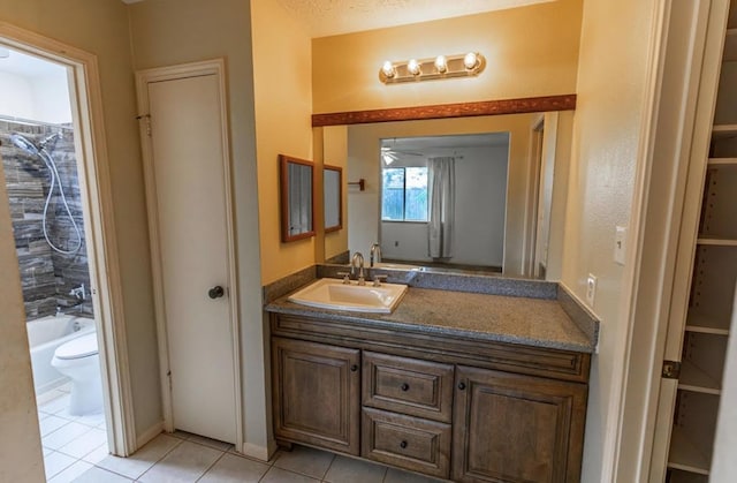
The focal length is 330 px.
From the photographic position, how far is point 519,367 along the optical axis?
4.71 feet

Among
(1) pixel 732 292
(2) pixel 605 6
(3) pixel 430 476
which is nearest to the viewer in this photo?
(1) pixel 732 292

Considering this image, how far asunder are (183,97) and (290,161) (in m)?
0.63

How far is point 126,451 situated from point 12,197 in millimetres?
2244

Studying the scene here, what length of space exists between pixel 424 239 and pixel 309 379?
3.65ft

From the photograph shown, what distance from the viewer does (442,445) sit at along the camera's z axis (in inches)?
62.4

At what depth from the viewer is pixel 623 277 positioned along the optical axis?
109 cm

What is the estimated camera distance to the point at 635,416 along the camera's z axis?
1084mm

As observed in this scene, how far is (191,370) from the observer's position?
1994mm

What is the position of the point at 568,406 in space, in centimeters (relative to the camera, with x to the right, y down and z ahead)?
(84, 69, 139)

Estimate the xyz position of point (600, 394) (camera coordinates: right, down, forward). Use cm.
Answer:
(88, 58, 125)

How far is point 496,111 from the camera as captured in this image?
1.83 meters

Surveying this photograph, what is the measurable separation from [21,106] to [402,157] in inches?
121

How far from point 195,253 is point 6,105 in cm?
224

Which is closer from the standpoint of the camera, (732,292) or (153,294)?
(732,292)

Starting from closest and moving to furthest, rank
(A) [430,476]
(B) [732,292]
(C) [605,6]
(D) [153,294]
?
(B) [732,292], (C) [605,6], (A) [430,476], (D) [153,294]

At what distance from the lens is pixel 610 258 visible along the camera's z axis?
1223 mm

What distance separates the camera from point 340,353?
1.69 m

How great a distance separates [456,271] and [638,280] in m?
1.07

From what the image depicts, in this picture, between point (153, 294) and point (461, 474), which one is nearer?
point (461, 474)

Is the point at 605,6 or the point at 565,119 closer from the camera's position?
the point at 605,6

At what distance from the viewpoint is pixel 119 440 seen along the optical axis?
1.87 m

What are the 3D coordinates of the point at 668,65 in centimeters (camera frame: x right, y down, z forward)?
(85, -50, 94)
